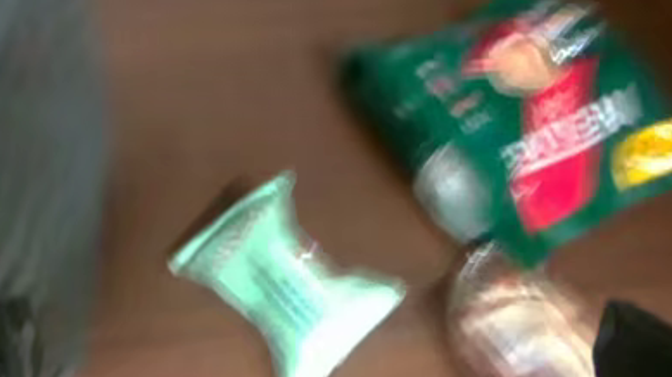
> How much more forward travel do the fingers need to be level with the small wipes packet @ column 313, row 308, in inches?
Something like 7.1 in.
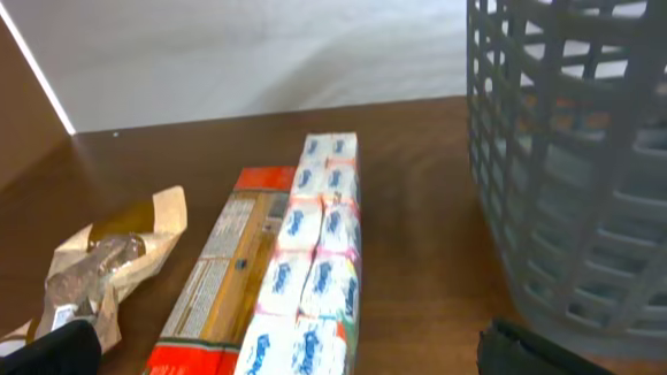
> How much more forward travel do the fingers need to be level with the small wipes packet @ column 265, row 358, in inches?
Something like 2.6 in.
